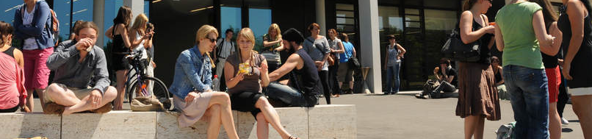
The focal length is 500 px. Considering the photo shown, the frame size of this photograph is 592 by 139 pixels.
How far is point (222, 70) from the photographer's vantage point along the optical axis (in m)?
10.9

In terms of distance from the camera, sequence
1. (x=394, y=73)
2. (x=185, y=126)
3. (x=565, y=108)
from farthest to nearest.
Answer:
(x=394, y=73), (x=565, y=108), (x=185, y=126)

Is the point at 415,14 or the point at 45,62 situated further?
the point at 415,14

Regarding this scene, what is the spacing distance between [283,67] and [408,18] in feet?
42.4

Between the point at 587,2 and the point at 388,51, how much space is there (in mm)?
9171

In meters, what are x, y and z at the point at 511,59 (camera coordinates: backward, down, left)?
(-3.87, -0.07, -1.59)

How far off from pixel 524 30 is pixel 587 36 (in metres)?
0.73

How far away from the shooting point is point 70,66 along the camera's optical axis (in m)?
4.14

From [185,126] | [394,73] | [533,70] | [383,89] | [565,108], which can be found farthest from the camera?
[383,89]

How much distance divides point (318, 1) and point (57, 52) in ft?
35.9

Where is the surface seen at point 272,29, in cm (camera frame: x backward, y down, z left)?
(-770, -63, 36)

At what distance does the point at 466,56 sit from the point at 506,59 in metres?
0.41

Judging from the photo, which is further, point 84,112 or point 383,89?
point 383,89

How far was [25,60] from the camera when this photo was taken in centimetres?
479

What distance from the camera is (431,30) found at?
17644 mm

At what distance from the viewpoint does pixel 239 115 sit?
478 cm

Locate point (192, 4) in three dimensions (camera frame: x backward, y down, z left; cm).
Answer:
(-1402, -187, 296)

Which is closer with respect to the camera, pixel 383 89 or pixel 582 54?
pixel 582 54

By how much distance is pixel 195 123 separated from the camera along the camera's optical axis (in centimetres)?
446

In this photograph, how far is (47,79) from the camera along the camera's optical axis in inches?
194

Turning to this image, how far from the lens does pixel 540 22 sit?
12.4 ft

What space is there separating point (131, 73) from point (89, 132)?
11.1ft

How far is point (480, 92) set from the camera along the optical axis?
4331 millimetres
